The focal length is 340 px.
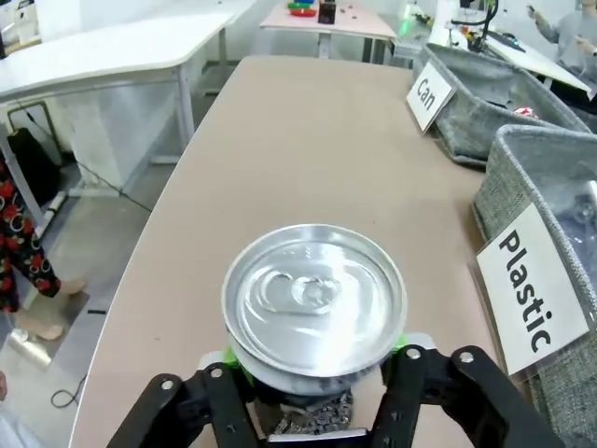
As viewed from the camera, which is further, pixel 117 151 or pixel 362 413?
pixel 117 151

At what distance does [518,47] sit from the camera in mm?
1510

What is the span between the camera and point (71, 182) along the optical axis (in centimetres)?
162.4

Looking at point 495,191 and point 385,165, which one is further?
point 385,165

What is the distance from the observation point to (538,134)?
26.3 cm

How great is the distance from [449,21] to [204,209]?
1503mm

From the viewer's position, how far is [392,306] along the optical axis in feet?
0.33

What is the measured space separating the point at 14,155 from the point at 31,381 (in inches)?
39.76

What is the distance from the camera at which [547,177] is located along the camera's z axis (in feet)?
0.99

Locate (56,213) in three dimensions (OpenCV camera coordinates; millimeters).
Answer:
(-1300, -88, 1483)

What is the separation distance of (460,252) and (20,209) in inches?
45.76

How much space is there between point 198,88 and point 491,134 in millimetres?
2639

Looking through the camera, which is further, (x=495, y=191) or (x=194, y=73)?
(x=194, y=73)

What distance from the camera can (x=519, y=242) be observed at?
219 mm

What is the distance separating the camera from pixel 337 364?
0.09 meters

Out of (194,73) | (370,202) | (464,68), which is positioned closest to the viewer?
(370,202)

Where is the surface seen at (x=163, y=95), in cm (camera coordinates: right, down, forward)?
(-83.9, -82.8, 186.7)

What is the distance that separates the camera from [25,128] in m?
1.37

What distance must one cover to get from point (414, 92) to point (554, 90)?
1644mm

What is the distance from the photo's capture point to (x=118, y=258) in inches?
52.22

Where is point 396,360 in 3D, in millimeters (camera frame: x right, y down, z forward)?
(32, 43, 103)

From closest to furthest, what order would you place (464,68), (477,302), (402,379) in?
(402,379), (477,302), (464,68)

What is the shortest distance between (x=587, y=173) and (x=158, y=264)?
466 mm
